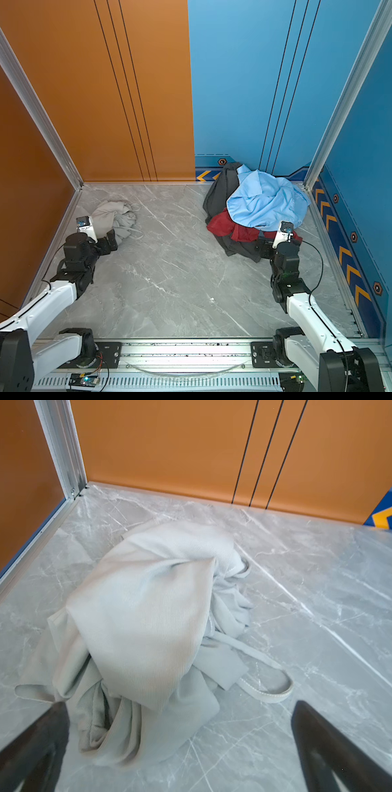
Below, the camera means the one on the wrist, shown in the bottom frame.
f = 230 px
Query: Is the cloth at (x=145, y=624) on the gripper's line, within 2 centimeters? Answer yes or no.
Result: No.
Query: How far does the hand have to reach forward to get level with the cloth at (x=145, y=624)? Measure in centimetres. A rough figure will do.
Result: Approximately 8 centimeters.
